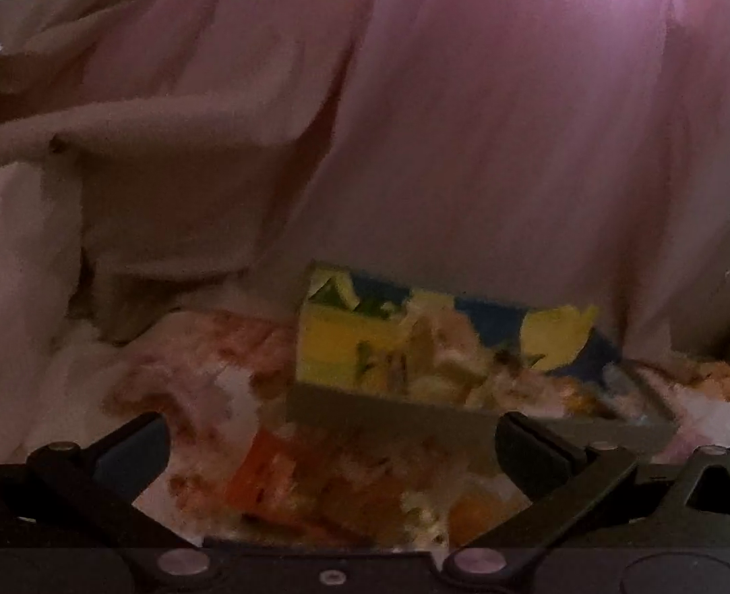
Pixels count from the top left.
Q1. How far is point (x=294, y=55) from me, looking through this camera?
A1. 468 millimetres

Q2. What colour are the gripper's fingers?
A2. The gripper's fingers are black.

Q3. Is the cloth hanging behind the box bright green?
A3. No, it's a dim pinkish colour.

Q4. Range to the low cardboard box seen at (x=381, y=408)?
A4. 331 millimetres

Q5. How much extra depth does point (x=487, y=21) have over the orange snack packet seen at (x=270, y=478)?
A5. 249 millimetres

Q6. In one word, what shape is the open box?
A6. Rectangular

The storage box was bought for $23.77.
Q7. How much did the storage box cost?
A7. The storage box cost $23.77.

